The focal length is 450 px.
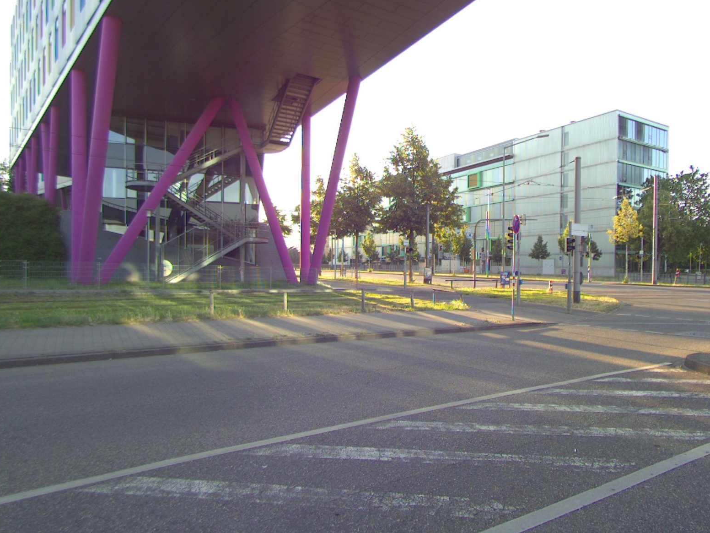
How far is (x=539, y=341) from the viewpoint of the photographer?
941 cm

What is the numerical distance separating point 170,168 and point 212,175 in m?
8.83

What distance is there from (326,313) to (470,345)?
5579 mm

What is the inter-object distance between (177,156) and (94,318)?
66.3 feet

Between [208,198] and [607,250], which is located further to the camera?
[607,250]

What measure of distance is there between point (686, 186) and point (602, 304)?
6244cm

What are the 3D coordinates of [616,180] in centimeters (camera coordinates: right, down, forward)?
(4282, -1353, 7112)

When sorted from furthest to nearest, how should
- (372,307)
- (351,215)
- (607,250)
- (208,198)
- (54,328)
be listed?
(607,250)
(351,215)
(208,198)
(372,307)
(54,328)

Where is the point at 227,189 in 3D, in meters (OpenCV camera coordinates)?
(-11.76, -6.80, 42.61)

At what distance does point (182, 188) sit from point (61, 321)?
26231 millimetres

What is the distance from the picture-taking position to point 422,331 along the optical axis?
1124 centimetres

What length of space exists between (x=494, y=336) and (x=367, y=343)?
314cm

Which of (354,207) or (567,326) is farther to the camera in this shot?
(354,207)

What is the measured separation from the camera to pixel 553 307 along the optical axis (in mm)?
17891

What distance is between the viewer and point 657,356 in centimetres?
772

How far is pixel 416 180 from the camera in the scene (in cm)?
3932

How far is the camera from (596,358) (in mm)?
7668

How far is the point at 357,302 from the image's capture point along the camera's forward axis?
18.3 meters

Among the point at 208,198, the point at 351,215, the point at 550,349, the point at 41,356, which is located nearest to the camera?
the point at 41,356

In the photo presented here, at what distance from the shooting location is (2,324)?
407 inches

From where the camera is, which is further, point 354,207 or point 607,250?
point 607,250

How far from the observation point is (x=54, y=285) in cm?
2265

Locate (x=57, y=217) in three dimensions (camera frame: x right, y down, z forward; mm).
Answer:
(-21199, -3363, 33821)
